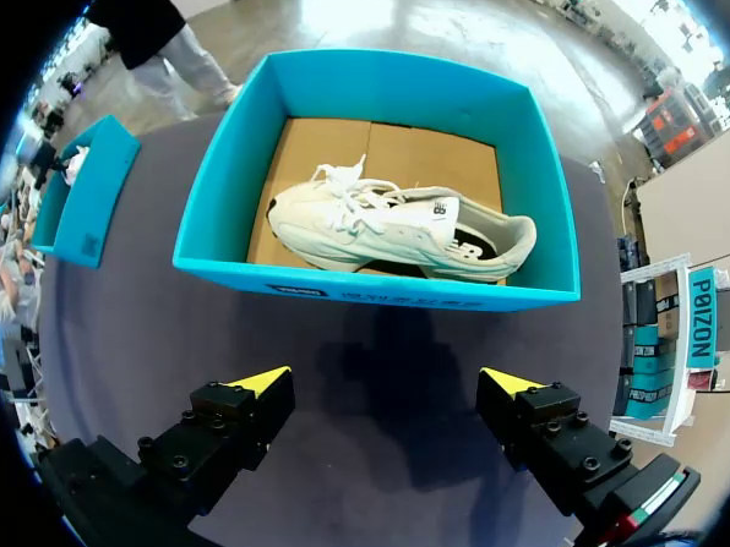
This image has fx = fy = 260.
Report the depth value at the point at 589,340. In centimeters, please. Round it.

Roughly 30 centimeters from the viewpoint.

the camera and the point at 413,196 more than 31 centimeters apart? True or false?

false

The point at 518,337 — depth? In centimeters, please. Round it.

Its depth is about 31 centimeters.

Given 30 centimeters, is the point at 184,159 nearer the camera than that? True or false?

false

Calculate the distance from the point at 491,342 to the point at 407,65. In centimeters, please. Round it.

39 centimeters or so.

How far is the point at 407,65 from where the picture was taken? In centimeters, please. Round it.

I'd estimate 25 centimeters.

